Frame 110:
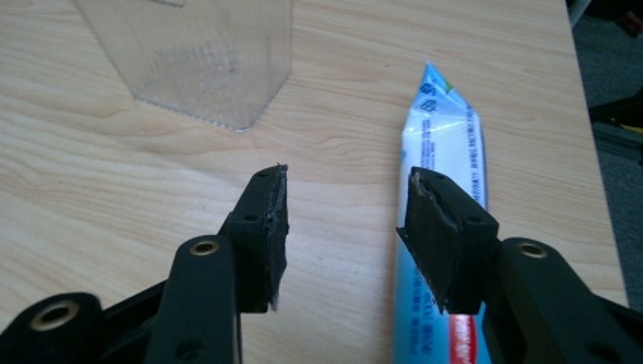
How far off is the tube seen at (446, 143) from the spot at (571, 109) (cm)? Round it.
14
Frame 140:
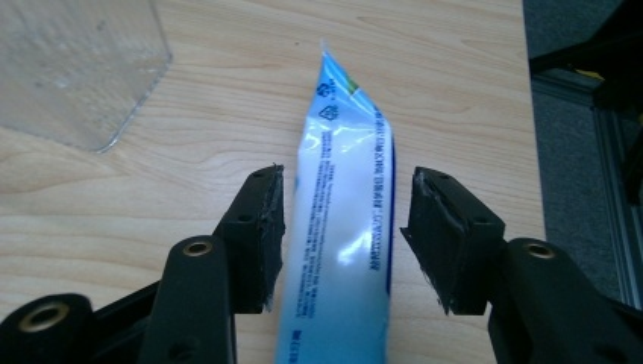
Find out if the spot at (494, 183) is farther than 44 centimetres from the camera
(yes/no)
no
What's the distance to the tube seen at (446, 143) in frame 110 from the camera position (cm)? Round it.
18
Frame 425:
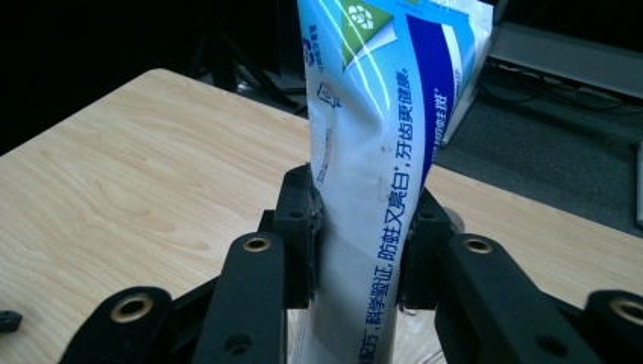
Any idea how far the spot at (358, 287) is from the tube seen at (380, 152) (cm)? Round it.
3
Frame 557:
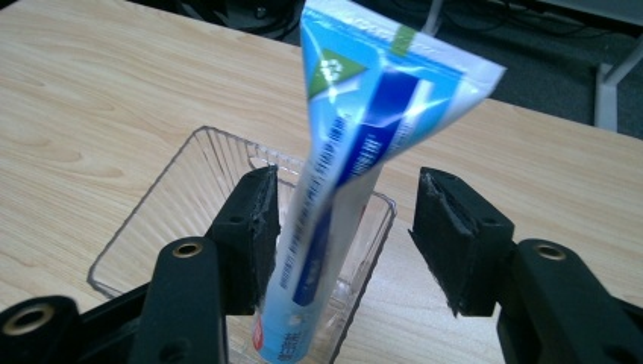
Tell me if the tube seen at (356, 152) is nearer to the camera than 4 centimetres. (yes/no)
no
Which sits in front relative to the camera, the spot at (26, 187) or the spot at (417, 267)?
spot at (417, 267)
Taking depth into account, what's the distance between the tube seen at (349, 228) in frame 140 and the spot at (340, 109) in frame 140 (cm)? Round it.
6
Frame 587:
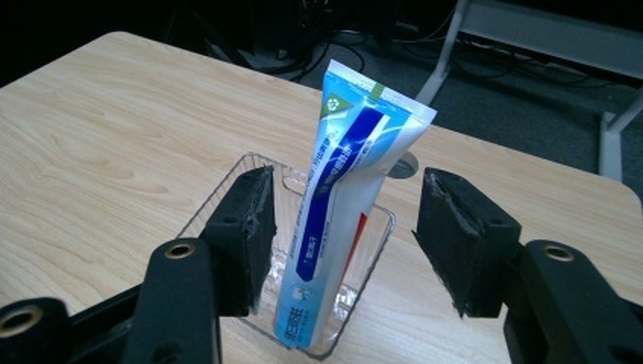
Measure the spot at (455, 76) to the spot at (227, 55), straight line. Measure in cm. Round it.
109
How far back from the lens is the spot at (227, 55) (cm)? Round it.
147
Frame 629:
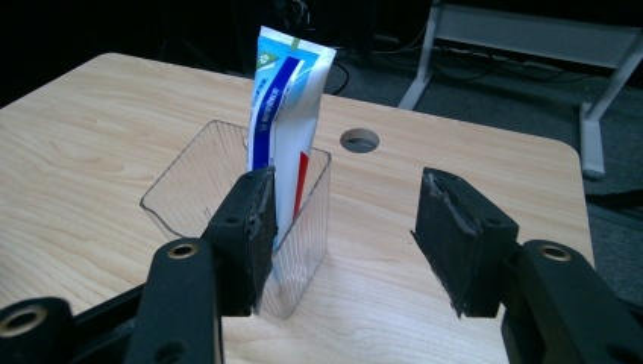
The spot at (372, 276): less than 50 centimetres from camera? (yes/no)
yes
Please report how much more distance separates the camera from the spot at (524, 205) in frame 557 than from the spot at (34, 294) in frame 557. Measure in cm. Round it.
4
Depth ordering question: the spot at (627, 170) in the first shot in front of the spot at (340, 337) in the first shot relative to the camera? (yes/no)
no
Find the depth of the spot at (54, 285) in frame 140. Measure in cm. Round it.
14
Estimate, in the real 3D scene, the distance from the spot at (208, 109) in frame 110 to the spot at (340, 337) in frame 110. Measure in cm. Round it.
16
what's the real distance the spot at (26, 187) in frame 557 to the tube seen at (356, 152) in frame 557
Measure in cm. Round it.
34
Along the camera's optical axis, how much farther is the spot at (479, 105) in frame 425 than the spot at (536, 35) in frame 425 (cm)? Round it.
31
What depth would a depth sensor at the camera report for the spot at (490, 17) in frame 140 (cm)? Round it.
24
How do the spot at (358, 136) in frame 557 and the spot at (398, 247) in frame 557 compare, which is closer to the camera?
spot at (358, 136) in frame 557
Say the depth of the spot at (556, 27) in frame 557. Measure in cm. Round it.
154
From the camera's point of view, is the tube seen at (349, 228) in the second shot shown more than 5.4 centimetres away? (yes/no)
yes
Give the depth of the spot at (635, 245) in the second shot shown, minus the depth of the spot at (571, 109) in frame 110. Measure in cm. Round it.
58
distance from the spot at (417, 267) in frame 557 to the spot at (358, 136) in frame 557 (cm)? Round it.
20
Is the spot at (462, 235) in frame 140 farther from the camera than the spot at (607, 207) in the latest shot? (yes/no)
no
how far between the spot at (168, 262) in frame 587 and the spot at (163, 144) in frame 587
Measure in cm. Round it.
37
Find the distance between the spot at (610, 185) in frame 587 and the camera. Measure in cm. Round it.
36
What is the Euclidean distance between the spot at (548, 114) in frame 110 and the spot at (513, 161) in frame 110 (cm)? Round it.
6
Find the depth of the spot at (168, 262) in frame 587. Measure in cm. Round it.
6
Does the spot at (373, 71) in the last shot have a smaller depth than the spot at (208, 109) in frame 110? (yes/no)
no
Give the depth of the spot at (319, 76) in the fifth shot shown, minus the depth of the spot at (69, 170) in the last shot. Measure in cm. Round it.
119
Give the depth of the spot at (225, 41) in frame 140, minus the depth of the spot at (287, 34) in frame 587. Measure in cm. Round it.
-137
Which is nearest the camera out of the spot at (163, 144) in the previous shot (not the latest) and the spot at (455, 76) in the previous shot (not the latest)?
spot at (163, 144) in the previous shot (not the latest)
